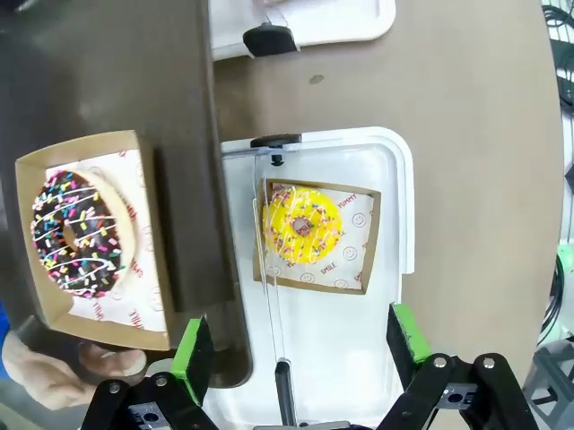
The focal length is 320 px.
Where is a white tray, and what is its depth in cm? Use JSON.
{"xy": [329, 335], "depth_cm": 43.7}
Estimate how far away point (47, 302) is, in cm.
20.2
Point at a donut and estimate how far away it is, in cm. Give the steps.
Pixel: (301, 219)
Edges: (263, 224), (341, 224)
Span in pixels = 341 − 263 = 78 px
True span ≈ 9.2 cm
Distance = focal length × true span / span in pixels = 320 × 9.2 / 78 = 37.7 cm
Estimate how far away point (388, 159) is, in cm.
36.4
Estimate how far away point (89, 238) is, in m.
0.183
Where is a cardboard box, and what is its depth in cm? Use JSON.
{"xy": [55, 300], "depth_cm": 20.6}
